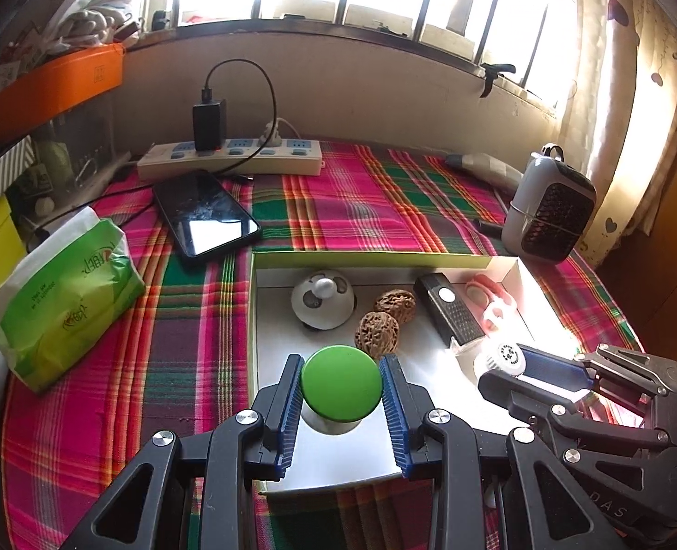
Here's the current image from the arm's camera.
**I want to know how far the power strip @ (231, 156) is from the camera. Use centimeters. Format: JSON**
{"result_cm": 31.6}

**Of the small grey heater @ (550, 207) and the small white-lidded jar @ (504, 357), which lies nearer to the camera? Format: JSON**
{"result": "small white-lidded jar"}

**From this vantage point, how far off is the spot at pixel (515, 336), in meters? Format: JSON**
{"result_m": 0.211}

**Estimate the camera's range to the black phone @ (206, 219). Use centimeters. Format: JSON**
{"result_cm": 24.4}

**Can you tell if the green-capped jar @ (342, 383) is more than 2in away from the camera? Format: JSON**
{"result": true}

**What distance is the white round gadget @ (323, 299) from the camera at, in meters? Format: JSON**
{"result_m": 0.185}

